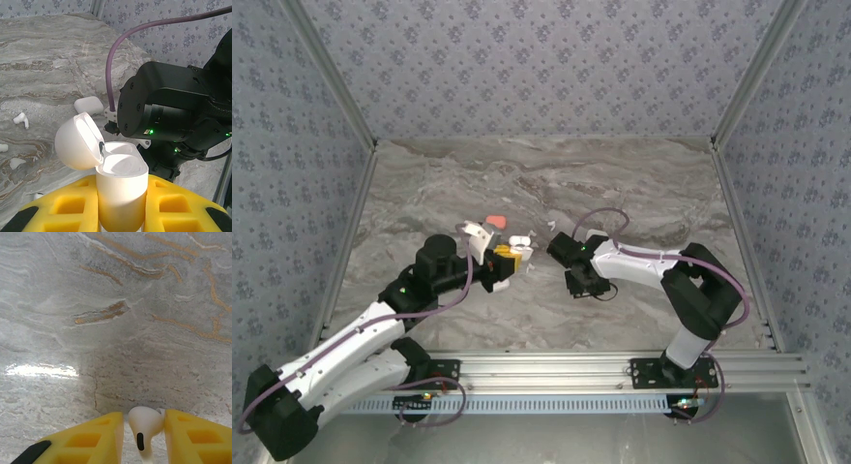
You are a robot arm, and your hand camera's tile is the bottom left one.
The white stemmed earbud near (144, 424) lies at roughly 3.5 inches from the camera.
